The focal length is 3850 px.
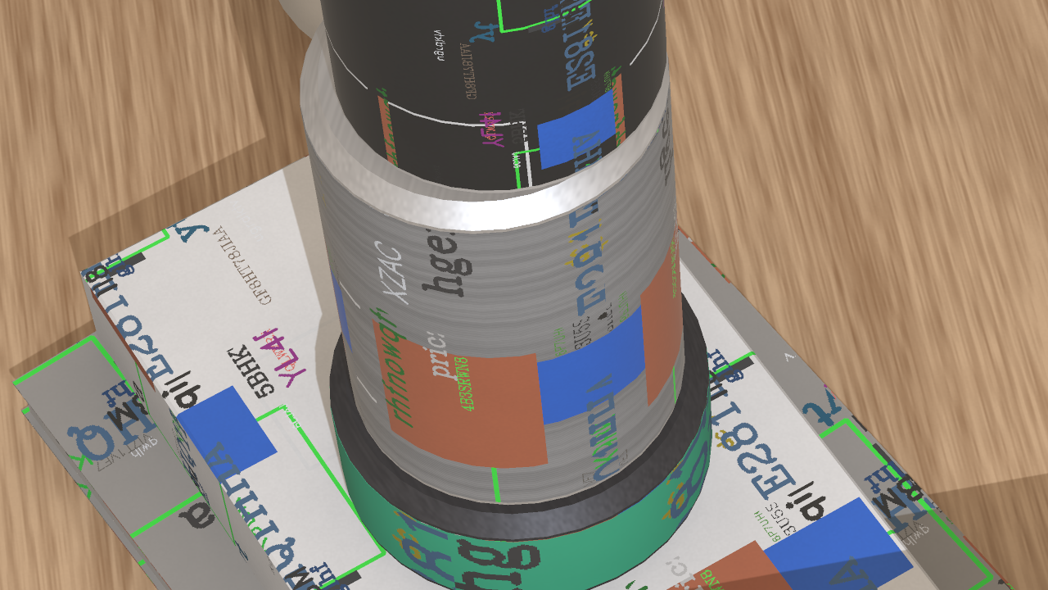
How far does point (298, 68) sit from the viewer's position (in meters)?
1.008

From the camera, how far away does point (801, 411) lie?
3.024ft

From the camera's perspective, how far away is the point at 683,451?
846mm

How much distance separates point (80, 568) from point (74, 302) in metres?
0.078

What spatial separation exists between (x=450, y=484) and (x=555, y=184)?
0.105 metres

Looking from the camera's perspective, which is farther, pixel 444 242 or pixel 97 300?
pixel 97 300

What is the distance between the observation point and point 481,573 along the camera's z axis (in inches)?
33.45

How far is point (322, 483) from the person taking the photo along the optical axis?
2.900 feet

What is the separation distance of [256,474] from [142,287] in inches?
2.41

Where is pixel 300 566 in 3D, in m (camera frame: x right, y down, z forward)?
(-0.051, 0.061, 0.872)

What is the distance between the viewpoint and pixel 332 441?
0.890 metres

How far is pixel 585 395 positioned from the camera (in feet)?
2.634

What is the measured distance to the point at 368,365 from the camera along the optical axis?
81.2 centimetres

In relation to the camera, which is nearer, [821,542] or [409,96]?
[409,96]

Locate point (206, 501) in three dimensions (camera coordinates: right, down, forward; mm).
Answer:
(-75, 49, 916)

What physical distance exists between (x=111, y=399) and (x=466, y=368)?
0.566 ft

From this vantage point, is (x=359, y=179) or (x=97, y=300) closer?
(x=359, y=179)
